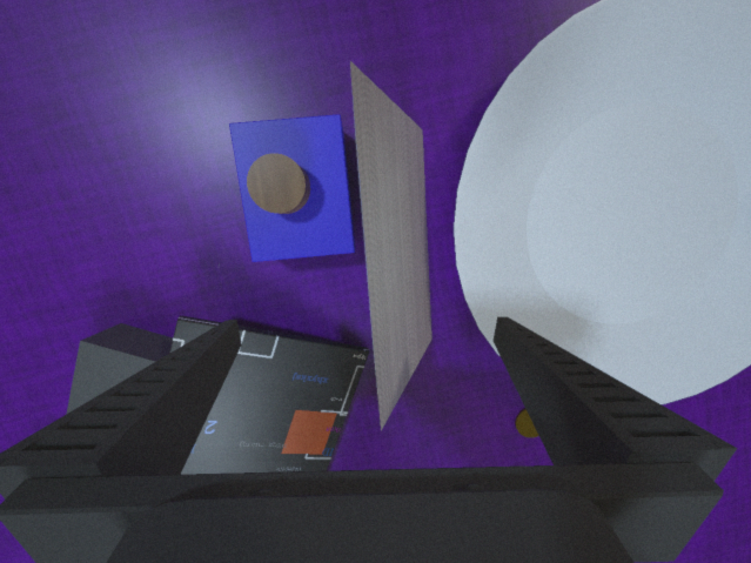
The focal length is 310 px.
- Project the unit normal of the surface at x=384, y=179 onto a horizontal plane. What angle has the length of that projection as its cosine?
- 25 degrees
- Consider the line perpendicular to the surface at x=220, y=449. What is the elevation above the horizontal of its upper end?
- 73 degrees
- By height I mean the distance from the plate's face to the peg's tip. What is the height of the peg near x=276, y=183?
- 1.4 cm
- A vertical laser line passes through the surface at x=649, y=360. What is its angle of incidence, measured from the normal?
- 22 degrees
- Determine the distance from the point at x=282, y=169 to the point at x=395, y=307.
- 7.6 cm
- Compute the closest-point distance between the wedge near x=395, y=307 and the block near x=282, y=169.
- 0.5 cm
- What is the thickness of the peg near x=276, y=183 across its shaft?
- 2.5 cm
